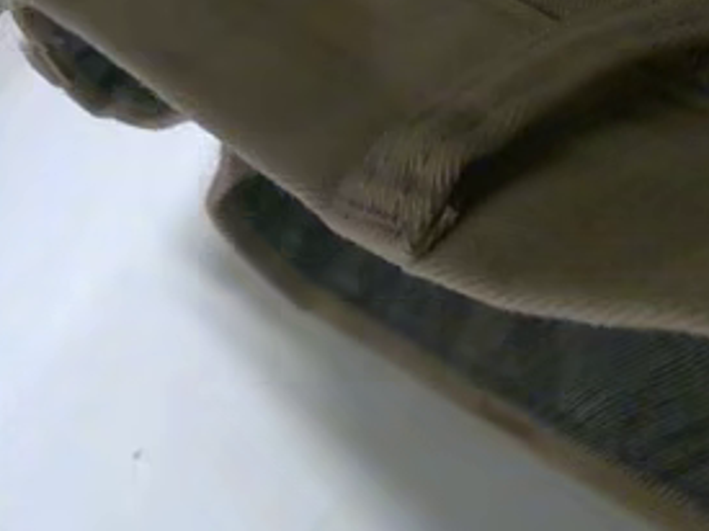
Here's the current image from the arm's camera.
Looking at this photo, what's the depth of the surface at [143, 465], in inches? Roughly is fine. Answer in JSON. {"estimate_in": 8}
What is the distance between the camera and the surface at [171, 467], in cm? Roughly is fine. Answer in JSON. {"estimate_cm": 20}
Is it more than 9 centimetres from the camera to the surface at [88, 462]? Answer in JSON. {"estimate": true}
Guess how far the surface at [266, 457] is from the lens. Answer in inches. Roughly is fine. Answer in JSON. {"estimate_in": 8}
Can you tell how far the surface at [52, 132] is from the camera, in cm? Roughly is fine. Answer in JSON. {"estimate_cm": 38}
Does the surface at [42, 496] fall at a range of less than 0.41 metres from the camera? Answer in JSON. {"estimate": true}
